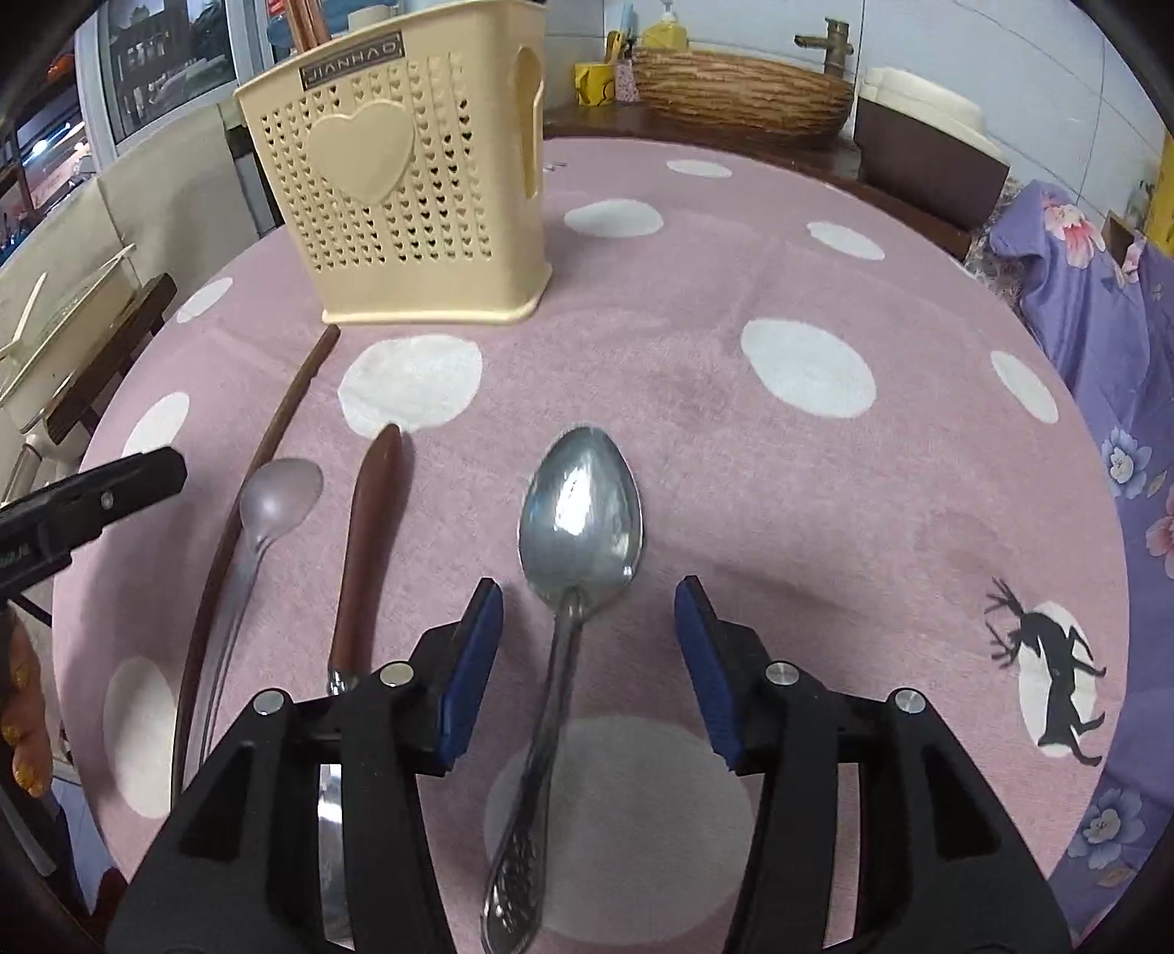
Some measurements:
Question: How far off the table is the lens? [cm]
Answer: About 12.5 centimeters.

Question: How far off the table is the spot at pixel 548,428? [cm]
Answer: About 0.0 centimeters.

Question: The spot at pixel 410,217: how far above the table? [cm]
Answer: About 5.8 centimeters.

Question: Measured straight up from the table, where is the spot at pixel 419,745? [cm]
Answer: About 5.5 centimeters.

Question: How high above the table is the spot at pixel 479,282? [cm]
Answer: About 2.1 centimeters.

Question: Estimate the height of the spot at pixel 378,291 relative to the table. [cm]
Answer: About 1.9 centimeters.

